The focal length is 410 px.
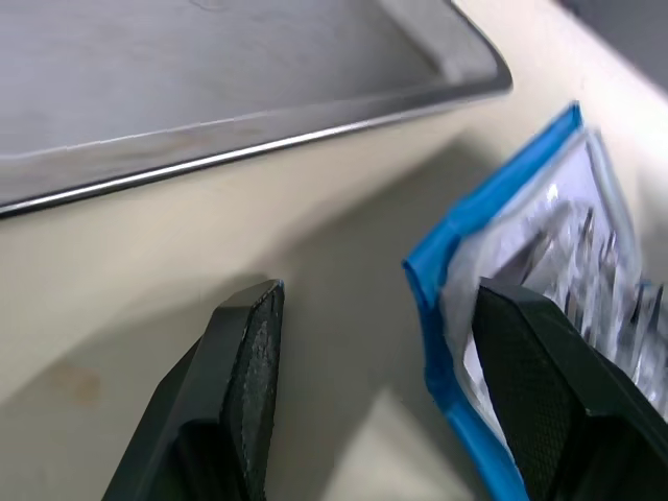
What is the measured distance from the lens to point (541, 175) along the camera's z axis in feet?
0.431

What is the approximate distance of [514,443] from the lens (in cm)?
7.5

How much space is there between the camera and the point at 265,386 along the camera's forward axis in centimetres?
7.5

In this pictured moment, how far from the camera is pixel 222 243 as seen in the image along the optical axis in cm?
10.8

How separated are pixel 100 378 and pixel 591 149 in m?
0.180

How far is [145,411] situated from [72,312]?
37 millimetres

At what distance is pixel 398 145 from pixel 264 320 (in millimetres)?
113

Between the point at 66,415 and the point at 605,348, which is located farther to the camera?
the point at 605,348

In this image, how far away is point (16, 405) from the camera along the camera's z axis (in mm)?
74

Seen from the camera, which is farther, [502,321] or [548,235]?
[548,235]

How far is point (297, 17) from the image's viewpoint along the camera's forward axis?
198 millimetres

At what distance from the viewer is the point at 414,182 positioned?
0.159 meters

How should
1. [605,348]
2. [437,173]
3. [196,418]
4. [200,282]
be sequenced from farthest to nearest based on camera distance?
[437,173] > [605,348] > [200,282] > [196,418]

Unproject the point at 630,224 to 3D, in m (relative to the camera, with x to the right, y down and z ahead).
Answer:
(0.125, -0.011, 0.174)

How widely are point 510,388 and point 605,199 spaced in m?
0.121

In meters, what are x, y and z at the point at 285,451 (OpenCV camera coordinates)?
(-0.011, 0.043, 0.088)

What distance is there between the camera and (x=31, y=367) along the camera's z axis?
0.078 m

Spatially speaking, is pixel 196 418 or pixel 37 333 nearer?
pixel 196 418

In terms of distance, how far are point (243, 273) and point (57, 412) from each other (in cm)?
4.8

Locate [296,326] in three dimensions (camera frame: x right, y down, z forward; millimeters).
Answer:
(-10, 19, 105)

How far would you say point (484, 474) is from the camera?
9.1 centimetres

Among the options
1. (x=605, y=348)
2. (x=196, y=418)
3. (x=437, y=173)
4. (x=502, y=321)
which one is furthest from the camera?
(x=437, y=173)

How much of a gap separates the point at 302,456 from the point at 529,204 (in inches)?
3.71
